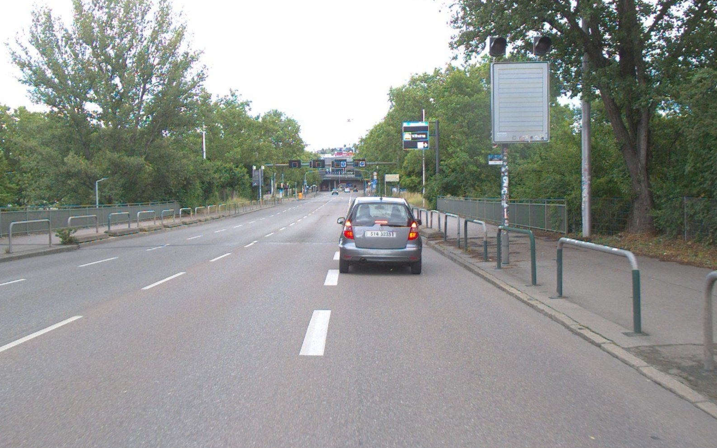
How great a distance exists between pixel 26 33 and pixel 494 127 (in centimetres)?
4939

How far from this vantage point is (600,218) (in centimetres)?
2444

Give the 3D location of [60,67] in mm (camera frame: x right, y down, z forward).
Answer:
(-20848, -10378, 50009)

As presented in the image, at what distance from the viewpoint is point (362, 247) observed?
47.4ft

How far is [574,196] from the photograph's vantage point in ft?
80.9

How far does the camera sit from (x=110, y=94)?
51208 mm

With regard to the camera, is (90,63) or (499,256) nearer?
(499,256)

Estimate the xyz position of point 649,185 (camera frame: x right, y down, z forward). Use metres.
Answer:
(8.24, -1.04, 20.87)

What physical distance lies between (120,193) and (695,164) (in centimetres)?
4450

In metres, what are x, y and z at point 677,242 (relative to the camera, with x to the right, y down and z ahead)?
(8.05, 0.43, 18.67)

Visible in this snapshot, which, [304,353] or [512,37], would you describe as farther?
[512,37]

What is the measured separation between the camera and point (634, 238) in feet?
67.6

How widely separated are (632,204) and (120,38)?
4450 centimetres

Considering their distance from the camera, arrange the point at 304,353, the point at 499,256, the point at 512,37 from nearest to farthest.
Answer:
the point at 304,353, the point at 499,256, the point at 512,37

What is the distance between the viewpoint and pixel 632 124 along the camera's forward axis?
21737mm

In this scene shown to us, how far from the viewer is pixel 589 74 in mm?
19400

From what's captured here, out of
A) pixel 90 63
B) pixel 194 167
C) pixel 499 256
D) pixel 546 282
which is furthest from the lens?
pixel 194 167

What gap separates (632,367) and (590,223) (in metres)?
18.5

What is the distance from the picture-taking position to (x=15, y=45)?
51204 mm

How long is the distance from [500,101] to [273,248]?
9.53 meters

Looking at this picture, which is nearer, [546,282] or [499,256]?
[546,282]

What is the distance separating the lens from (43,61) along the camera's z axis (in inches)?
2325

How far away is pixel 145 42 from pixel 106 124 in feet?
37.7
